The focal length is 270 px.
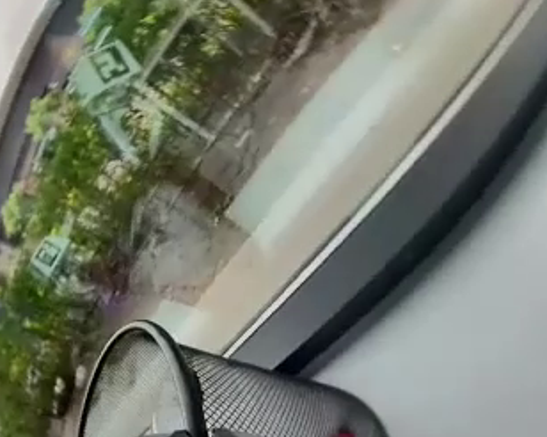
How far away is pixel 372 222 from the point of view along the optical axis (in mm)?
315

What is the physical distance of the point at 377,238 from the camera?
0.988ft

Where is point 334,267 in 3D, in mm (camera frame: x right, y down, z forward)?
(72, 54, 317)

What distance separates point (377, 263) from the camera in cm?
28.6

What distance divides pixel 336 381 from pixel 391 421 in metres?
0.078

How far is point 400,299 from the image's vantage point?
0.960 ft

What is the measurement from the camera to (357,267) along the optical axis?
11.73 inches

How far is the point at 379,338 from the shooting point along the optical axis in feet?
0.928

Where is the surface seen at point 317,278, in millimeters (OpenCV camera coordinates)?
(53, 69, 323)

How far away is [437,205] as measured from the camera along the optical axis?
0.275 meters

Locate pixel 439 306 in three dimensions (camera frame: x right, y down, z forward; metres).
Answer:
(0.178, 0.079, 0.265)

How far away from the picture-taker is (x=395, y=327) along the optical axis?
0.918 ft

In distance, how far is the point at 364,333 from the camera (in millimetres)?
294

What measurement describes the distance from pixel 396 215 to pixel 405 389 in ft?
0.589
